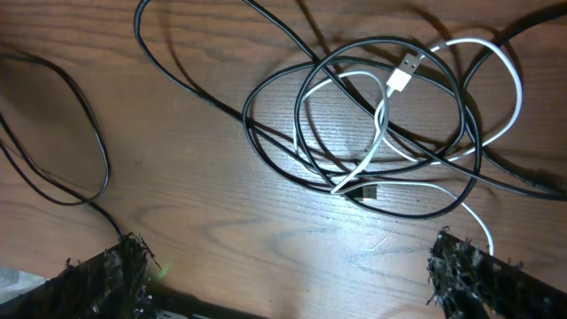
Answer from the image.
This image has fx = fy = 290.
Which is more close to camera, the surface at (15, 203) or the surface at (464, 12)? The surface at (464, 12).
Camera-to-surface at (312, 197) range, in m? Around 0.309 meters.
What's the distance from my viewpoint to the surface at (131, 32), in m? Around 0.282 meters.
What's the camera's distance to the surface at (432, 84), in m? Around 0.222 meters.
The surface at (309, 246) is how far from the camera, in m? Around 0.346 meters.
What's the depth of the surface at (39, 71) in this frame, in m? Around 0.348 meters.
